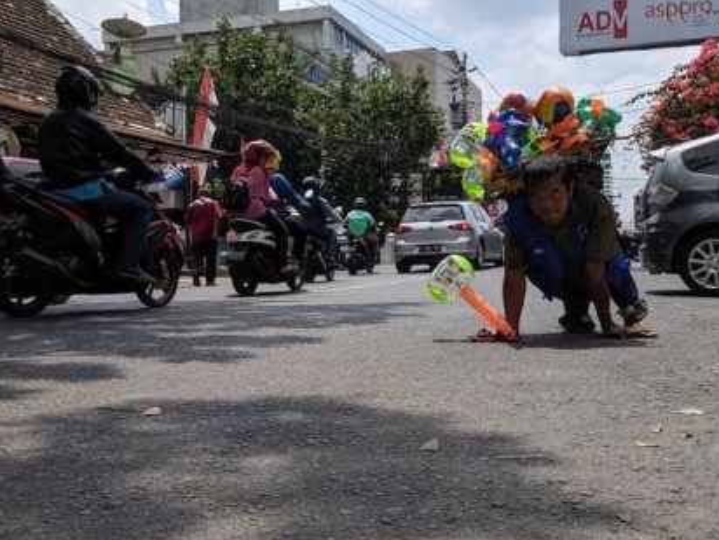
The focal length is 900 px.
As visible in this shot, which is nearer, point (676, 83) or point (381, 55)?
point (676, 83)

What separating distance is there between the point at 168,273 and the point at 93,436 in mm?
5431

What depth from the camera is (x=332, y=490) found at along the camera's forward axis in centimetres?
255

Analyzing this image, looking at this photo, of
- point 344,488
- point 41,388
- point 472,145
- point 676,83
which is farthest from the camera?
point 676,83

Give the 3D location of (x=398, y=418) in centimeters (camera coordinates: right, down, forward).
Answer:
(15, 57, 346)

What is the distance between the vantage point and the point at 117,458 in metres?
2.87

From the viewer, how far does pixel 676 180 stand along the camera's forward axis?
9027 millimetres

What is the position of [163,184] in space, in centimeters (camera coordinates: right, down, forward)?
(-174, -76, 805)

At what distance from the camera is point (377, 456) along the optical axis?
2899 mm

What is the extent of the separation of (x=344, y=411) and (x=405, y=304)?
16.6 feet

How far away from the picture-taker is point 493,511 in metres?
2.35

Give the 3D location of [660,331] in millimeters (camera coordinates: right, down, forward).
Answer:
(2063, 418, 6120)

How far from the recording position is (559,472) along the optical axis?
107 inches

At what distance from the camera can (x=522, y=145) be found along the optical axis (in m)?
5.58

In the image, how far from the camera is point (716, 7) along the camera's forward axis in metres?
24.5

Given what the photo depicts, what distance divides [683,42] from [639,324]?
21.4 metres

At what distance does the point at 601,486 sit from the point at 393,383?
5.72 feet

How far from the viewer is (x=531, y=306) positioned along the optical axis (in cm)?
845

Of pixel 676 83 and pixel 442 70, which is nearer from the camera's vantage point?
pixel 676 83

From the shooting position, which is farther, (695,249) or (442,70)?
(442,70)

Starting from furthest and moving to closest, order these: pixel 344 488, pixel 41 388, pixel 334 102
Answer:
pixel 334 102 > pixel 41 388 > pixel 344 488

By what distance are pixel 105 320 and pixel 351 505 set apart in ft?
16.8

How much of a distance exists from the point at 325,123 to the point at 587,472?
35673 mm
